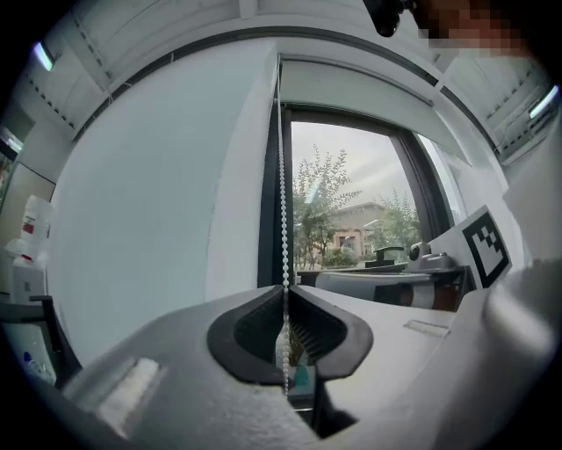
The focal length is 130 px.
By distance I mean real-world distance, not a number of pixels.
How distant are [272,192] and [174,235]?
0.282 metres

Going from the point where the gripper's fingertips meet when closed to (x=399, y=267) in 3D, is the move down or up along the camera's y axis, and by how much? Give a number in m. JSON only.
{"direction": "down", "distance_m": 0.094}

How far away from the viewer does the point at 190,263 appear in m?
0.101

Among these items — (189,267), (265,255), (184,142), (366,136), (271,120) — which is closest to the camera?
(189,267)

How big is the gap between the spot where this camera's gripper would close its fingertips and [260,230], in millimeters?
227

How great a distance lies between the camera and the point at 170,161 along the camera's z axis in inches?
4.80

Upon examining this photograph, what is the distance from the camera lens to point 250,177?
0.236 meters

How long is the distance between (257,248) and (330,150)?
49.3 centimetres

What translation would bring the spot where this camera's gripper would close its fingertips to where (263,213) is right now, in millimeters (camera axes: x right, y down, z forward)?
(-54, -80, 227)

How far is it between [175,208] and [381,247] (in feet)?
1.804

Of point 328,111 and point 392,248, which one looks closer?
point 392,248

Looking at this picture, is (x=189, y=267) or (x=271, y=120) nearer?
(x=189, y=267)

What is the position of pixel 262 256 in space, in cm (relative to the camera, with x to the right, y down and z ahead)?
(-4.7, 7.9, 31.1)

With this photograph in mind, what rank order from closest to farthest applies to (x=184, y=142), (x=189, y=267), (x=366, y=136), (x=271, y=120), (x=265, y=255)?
(x=189, y=267), (x=184, y=142), (x=265, y=255), (x=271, y=120), (x=366, y=136)

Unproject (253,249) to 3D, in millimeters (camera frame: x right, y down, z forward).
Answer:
(-59, 53, 269)

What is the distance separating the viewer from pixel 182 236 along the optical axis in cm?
10.5

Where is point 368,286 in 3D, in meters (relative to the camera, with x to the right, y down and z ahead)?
(0.070, 0.051, 0.090)

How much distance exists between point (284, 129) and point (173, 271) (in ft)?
1.847

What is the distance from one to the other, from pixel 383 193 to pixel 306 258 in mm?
420

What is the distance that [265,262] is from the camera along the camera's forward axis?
0.310 m

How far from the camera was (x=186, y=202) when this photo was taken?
0.113 meters

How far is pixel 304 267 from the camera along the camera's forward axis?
377 mm

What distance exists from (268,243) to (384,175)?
1.914 feet

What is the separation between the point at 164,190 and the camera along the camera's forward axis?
0.113 meters

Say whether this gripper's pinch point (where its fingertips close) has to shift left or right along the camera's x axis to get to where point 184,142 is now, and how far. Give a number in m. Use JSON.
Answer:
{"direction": "left", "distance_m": 0.130}

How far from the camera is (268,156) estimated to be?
0.383 m

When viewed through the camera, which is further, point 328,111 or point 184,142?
point 328,111
